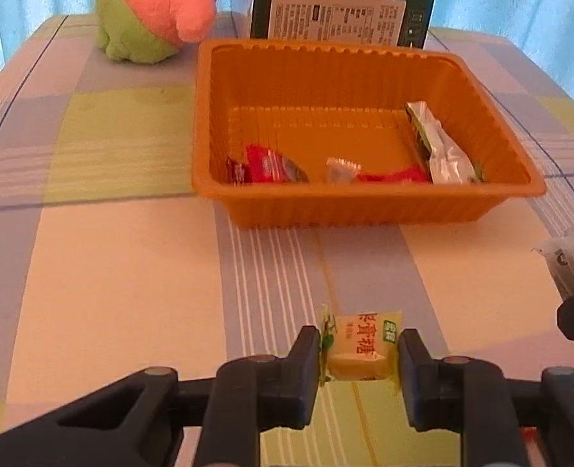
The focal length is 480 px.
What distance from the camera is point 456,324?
0.320 m

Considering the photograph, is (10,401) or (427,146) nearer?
(10,401)

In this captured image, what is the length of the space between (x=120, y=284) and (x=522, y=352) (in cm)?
28.7

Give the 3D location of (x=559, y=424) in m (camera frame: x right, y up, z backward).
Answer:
(0.048, -0.036, -0.072)

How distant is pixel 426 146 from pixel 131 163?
26.6 centimetres

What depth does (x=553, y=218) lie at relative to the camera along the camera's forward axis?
41.1 cm

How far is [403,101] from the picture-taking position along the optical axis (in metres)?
0.485

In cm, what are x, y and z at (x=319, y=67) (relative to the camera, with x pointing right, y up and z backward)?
(2.9, 16.3, -45.3)

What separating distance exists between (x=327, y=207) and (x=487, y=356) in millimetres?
155

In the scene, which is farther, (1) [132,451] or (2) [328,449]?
(2) [328,449]

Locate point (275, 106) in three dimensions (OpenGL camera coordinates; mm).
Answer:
(-13, 126, -471)

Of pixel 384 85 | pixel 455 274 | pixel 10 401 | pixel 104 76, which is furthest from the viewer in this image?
pixel 104 76

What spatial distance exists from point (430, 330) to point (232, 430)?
266 mm

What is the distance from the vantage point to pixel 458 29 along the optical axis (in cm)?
74.0

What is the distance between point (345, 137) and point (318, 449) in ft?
0.968

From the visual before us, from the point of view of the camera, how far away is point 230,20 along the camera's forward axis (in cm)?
66.0

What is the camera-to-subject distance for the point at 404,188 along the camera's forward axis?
0.322m

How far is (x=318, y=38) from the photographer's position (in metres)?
0.490

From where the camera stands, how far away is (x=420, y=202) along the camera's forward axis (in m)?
0.351

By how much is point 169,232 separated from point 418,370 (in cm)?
28.3

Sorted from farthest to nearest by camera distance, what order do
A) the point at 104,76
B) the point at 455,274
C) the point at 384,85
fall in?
the point at 104,76
the point at 384,85
the point at 455,274

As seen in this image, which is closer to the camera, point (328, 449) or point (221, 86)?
point (328, 449)

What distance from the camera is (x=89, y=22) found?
24.49 inches
